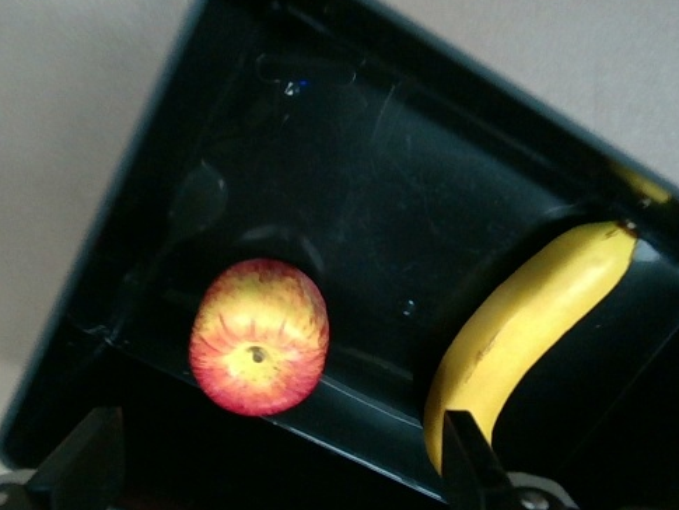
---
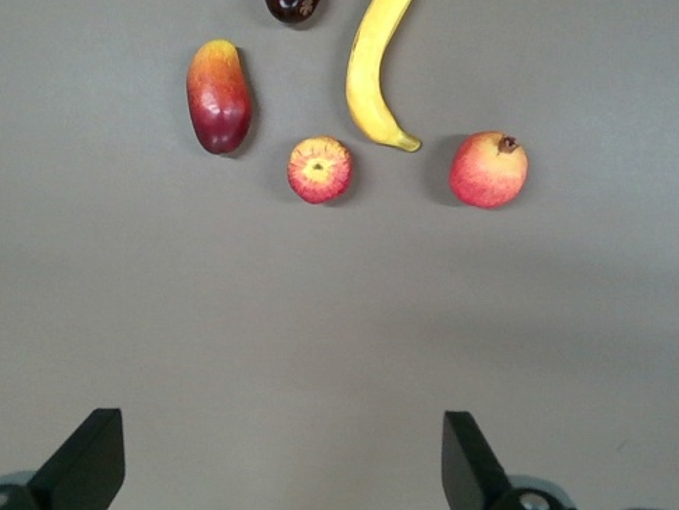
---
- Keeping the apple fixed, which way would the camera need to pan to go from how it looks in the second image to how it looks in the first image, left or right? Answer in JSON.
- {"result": "right"}
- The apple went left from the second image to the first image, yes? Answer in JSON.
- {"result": "yes"}
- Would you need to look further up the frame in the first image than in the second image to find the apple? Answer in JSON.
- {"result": "no"}
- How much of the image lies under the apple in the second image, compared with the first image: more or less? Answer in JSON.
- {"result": "more"}
